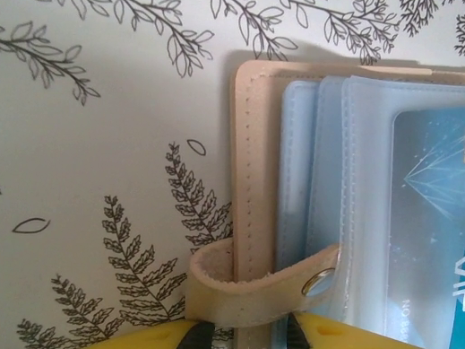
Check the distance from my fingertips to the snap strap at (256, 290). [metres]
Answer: 0.019
